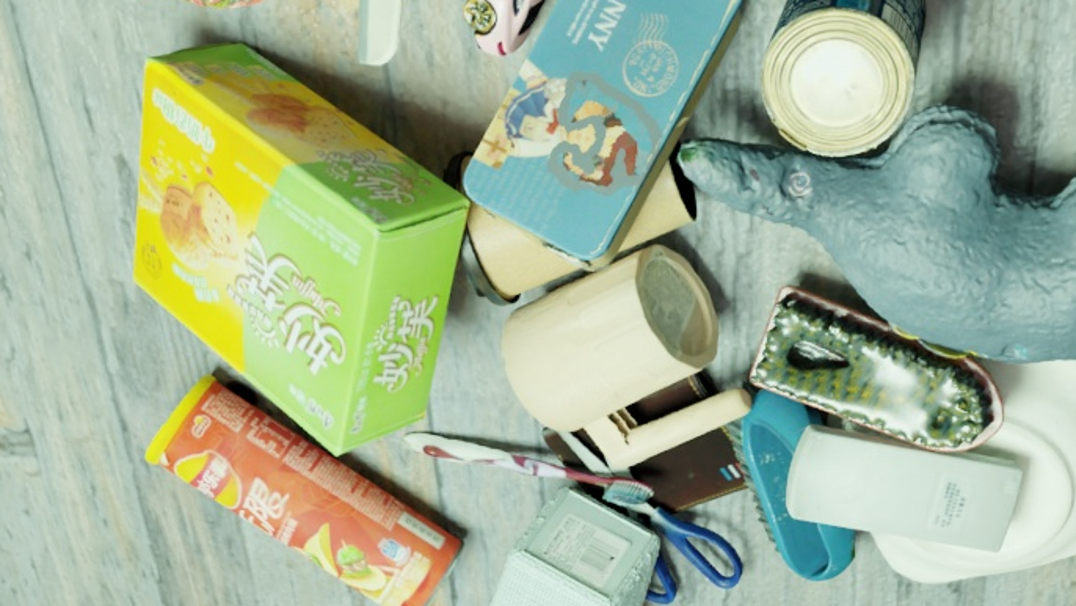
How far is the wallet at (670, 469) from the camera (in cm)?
94.1
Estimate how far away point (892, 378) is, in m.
0.80
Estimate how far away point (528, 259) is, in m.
0.78
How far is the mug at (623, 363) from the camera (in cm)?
86.1
